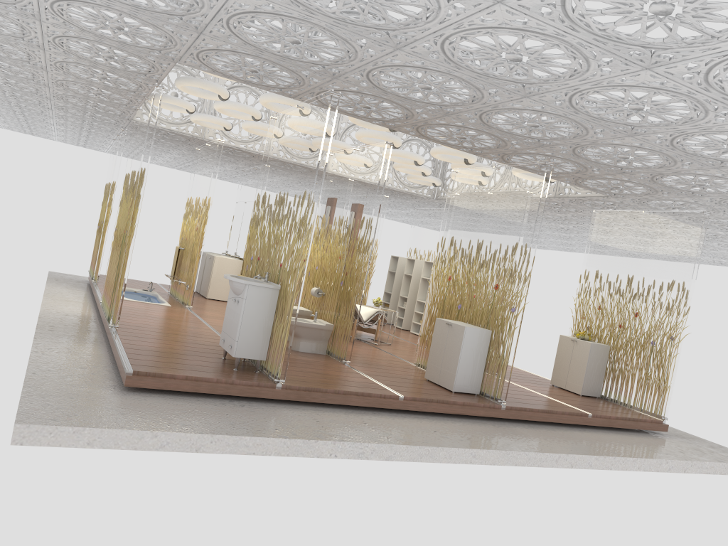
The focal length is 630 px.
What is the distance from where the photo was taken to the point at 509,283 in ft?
22.3

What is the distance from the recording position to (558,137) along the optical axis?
6.31 meters

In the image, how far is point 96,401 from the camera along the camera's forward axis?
4542 mm

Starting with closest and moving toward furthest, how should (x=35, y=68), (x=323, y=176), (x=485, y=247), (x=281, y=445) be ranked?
(x=281, y=445)
(x=323, y=176)
(x=485, y=247)
(x=35, y=68)

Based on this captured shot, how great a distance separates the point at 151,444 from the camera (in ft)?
13.6

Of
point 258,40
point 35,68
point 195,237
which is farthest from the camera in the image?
point 195,237

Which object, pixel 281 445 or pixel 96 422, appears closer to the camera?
pixel 96 422

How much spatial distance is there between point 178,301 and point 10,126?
28.4 ft

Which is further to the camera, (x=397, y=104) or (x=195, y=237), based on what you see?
(x=195, y=237)

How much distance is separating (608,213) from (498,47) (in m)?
5.41

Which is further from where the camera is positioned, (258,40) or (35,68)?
(35,68)

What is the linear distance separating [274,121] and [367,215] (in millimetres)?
1480

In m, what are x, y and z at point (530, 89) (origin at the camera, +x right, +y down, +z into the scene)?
(1.33, -1.46, 5.02)

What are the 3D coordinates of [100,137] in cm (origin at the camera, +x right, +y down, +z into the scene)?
(-582, -299, 1392)

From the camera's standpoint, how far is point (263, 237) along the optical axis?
6.53 m

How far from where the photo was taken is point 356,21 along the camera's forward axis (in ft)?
14.1

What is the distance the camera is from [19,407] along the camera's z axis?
4094mm

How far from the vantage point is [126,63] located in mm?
6760

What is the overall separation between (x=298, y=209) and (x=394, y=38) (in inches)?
71.8

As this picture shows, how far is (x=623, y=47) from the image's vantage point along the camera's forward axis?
3898mm

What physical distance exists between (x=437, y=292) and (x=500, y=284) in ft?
4.06

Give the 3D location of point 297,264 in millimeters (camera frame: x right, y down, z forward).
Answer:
(-578, -71, 5485)

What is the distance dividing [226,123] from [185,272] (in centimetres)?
265
